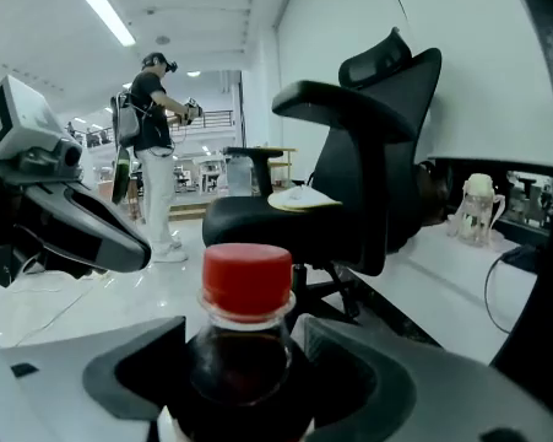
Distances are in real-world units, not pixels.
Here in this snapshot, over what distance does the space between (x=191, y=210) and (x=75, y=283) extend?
6.922ft

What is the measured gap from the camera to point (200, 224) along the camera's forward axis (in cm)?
237.4

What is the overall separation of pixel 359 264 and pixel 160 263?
1.342 m

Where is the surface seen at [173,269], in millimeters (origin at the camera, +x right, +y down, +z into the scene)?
(-690, 328, 1104)

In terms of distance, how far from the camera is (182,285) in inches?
36.59

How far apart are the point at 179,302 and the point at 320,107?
0.939 metres

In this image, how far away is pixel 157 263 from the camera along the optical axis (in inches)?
46.09

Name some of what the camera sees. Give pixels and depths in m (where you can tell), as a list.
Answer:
- soda bottle (240,388)
- person (151,149): 0.981 m

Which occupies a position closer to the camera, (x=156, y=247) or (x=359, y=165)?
(x=359, y=165)

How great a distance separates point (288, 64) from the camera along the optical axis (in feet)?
5.828

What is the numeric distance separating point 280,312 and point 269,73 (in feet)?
8.977

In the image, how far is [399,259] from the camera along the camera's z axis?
0.629m

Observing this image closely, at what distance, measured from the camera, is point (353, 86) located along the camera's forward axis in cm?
73.6

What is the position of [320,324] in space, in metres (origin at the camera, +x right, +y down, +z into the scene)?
(0.026, 0.057, 0.096)

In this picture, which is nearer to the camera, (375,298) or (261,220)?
(261,220)

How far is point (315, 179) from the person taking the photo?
843 mm

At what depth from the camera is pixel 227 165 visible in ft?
7.080

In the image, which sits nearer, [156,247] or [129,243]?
[129,243]
